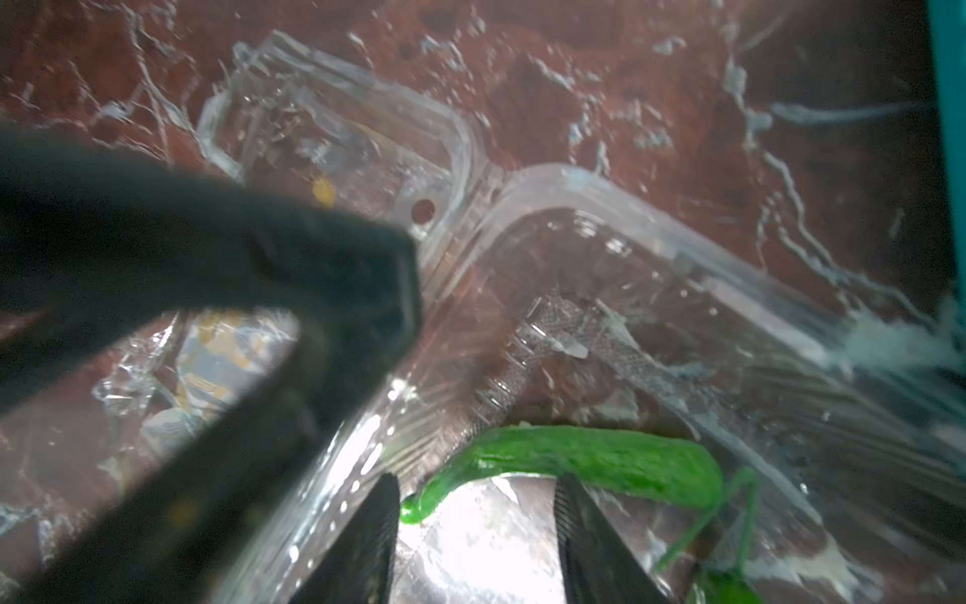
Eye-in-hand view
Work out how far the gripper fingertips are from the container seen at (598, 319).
65 millimeters
